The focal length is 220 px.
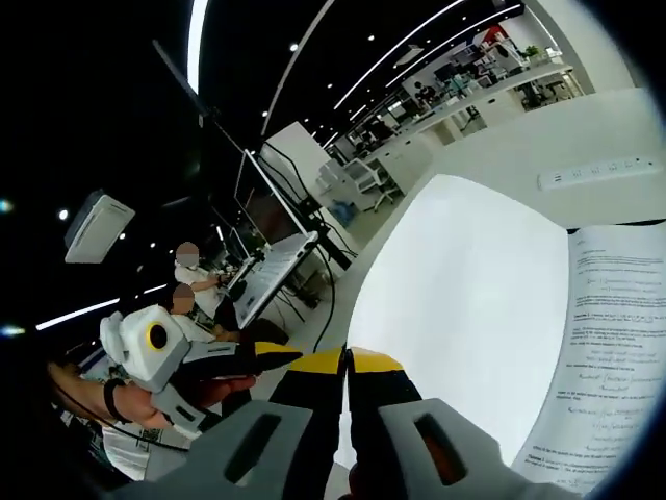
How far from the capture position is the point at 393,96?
14.020ft

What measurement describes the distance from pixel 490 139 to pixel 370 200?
2.875 m

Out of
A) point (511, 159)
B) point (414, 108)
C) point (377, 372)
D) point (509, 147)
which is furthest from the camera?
point (414, 108)

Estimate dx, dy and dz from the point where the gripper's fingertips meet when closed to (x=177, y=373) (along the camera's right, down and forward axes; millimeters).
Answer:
(-165, 54, 21)

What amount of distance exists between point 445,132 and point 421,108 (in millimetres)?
2680

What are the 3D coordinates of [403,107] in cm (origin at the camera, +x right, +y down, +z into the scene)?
(149.8, -358.3, 434.2)

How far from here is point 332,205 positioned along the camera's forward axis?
4191 millimetres

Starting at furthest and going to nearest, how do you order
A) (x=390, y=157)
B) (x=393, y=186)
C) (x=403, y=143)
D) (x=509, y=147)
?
(x=393, y=186)
(x=390, y=157)
(x=403, y=143)
(x=509, y=147)

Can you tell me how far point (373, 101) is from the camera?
4585 mm

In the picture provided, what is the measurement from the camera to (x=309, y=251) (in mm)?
467

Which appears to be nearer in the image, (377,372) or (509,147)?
(377,372)

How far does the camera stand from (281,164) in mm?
4166

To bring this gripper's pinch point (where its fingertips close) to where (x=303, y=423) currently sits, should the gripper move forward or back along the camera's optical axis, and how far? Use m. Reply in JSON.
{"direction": "back", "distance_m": 0.075}

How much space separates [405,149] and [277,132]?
3.220 metres

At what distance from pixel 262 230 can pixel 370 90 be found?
5.622m

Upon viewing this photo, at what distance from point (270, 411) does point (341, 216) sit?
3956mm

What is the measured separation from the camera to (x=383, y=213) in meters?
3.050

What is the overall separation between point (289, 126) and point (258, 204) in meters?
4.747

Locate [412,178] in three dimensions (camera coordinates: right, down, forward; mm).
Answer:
(889, -955, 2544)

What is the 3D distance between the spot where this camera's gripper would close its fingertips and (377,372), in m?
0.043

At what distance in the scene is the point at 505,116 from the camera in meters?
1.274

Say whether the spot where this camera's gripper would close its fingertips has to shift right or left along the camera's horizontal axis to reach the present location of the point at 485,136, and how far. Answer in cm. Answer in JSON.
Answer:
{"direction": "right", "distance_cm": 51.8}

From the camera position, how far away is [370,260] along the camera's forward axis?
507mm

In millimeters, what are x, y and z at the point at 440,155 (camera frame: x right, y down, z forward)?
(411, -411, 781)

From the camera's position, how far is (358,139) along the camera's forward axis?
15.752 ft

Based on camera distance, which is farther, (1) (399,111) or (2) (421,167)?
(1) (399,111)

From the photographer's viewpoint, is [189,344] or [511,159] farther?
[511,159]
